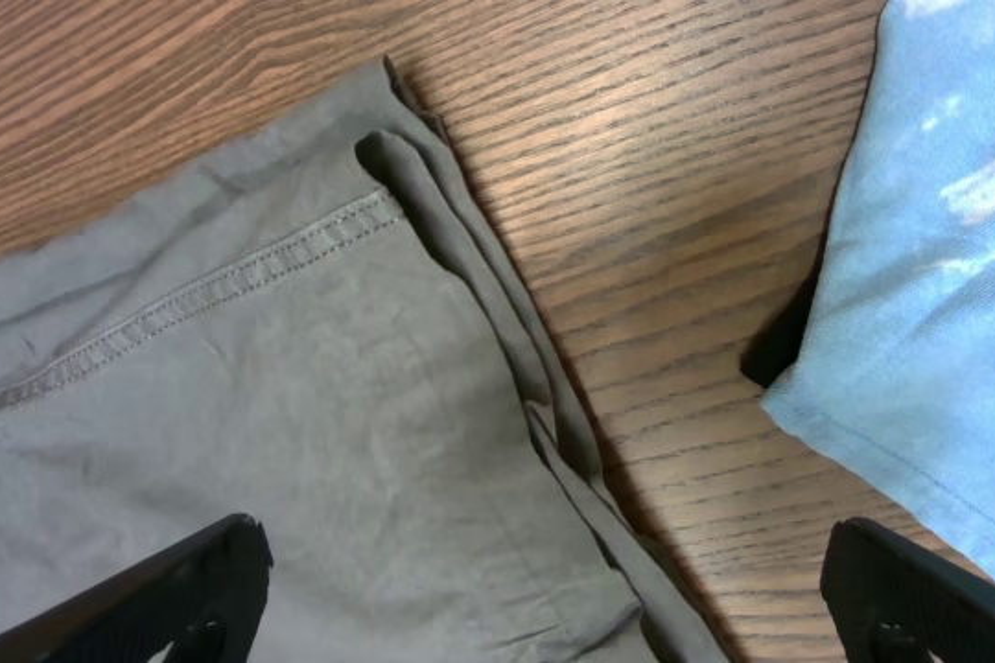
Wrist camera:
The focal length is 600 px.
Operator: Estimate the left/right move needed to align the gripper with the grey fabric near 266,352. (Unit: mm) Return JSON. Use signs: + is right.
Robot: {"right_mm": -103}
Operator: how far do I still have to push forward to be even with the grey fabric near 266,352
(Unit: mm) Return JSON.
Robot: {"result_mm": 122}
